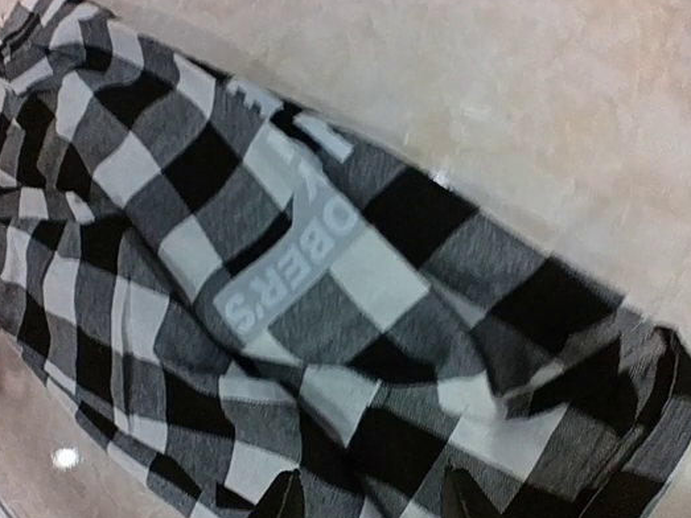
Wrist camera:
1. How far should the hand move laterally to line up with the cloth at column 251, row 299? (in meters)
0.050 meters to the left
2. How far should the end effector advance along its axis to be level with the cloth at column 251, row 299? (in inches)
Approx. 4.0 inches
